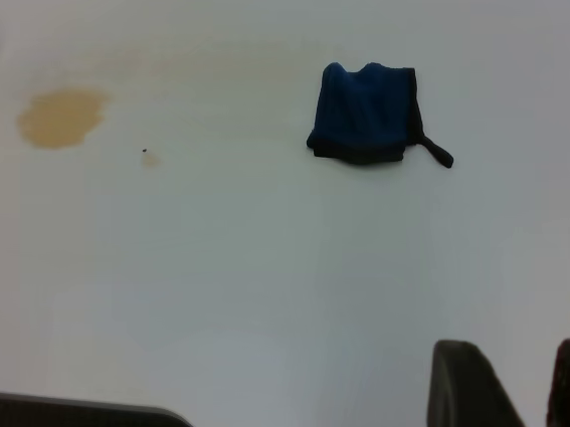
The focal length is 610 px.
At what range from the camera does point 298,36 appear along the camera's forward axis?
2.246 ft

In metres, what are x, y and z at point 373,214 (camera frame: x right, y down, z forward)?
(0.080, 0.001, 0.552)

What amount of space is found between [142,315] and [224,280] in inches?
2.88

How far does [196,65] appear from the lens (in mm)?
660

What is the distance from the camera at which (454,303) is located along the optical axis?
0.503m

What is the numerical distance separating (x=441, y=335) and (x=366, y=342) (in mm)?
60

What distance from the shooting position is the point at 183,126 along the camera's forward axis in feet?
2.013

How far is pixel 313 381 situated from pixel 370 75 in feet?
1.066

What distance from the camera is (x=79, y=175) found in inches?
22.86

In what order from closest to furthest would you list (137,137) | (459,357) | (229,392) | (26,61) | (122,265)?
(459,357)
(229,392)
(122,265)
(137,137)
(26,61)

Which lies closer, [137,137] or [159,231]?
[159,231]

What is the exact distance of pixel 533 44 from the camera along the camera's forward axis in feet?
2.208

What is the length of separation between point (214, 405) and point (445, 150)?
1.053ft

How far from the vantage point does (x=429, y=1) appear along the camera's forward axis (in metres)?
0.714

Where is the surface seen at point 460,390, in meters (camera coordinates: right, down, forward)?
(0.029, 0.029, 0.103)

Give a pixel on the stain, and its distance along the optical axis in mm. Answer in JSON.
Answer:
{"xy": [61, 118], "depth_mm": 620}

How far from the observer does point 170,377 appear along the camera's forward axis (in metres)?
0.471

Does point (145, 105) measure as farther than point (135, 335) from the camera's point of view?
Yes

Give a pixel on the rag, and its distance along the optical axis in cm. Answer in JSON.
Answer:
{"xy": [365, 113], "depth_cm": 60.0}
